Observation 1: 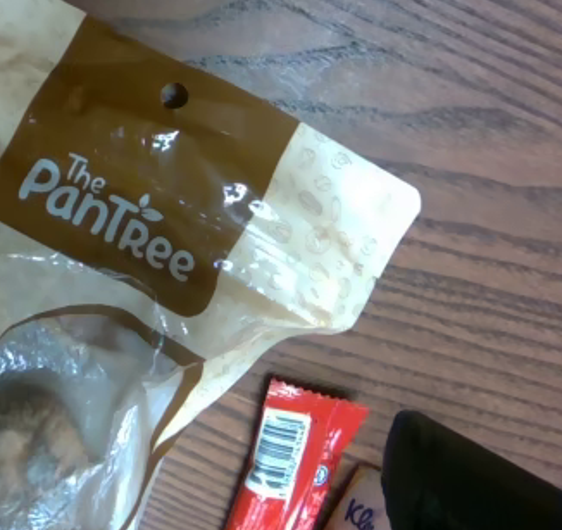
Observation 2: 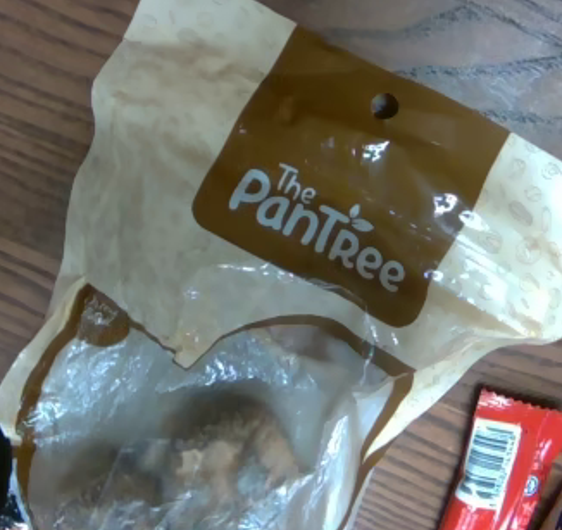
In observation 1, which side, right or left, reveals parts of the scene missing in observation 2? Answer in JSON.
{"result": "right"}
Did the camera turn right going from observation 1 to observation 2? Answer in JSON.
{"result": "no"}
